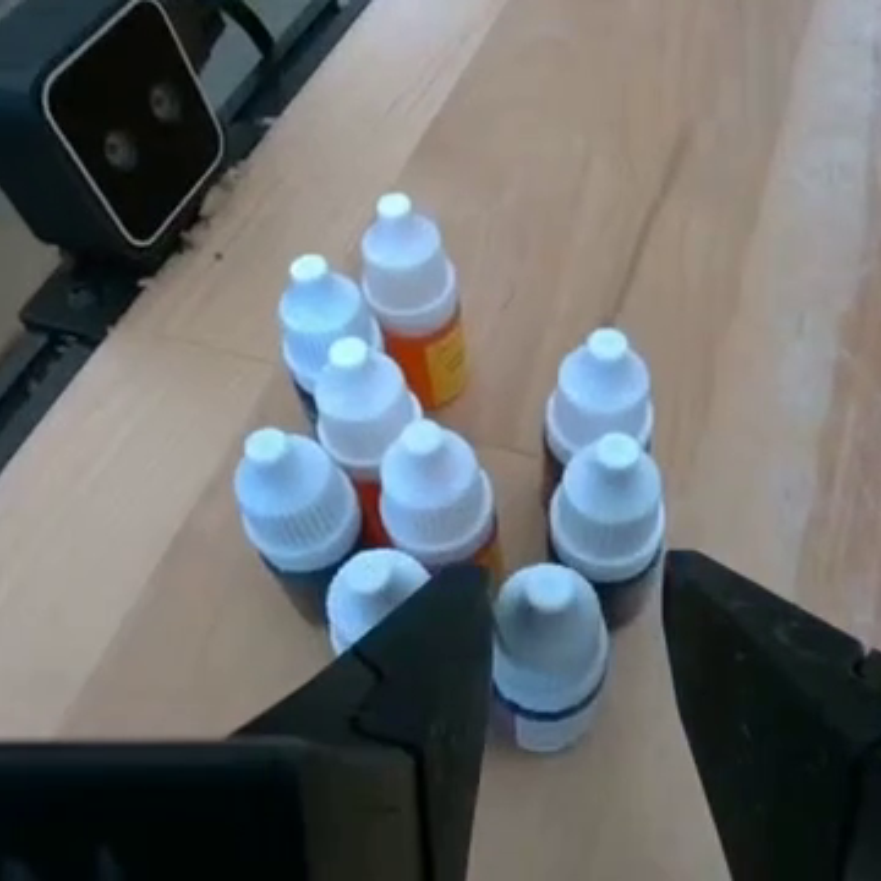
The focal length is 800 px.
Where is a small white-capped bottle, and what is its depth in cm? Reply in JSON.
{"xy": [605, 510], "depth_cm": 11.3}
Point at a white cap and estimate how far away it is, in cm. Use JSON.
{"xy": [299, 515], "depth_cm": 11.7}
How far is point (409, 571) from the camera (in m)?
0.108
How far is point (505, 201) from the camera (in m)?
0.206
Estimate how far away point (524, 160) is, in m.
0.215
